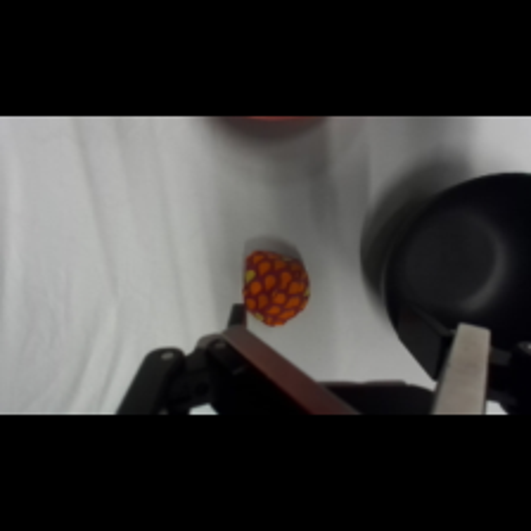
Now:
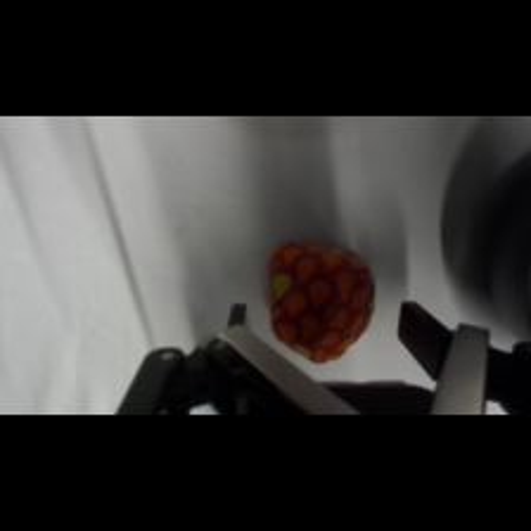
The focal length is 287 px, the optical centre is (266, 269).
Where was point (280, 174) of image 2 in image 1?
[254, 205]
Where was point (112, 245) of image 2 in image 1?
[145, 240]
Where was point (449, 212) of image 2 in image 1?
[360, 238]
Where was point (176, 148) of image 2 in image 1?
[191, 184]
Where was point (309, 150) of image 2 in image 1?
[273, 192]
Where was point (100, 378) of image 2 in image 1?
[127, 326]
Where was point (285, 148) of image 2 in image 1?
[258, 189]
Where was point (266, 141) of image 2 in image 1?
[247, 184]
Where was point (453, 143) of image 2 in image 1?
[363, 196]
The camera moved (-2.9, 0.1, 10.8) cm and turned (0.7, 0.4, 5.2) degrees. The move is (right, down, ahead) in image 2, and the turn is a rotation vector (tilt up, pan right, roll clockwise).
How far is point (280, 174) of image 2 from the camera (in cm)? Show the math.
Match in image 1: (254, 205)
Lens distortion: small
Corrected for the turn = (254, 205) rotated by (-0.7, -0.4, -5.2) degrees = (246, 210)
Disparity in y = 210 - 174 = 36 px
Pixels from centre = 210 - 269 = -59 px
Depth = (focal length · move down - pixels from centre · move ahead) / disparity = (287 · 0.1 - (-59) · 10.8) / 36 = (28.7 - (-637.2)) / 36 = 665.9 / 36 = 18.5 cm
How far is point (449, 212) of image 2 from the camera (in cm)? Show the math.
Match in image 1: (360, 238)
Lens distortion: small
Corrected for the turn = (360, 238) rotated by (-0.7, -0.4, -5.2) degrees = (355, 233)
Disparity in x = 355 - 449 = -94 px
Pixels from centre = 355 - 266 = 89 px
Depth = (focal length · move right - pixels from centre · move ahead) / disparity = (287 · (-2.9) - 89 · 10.8) / (-94) = (-832.3 - 961.2) / (-94) = -1793.5 / (-94) = 19.1 cm
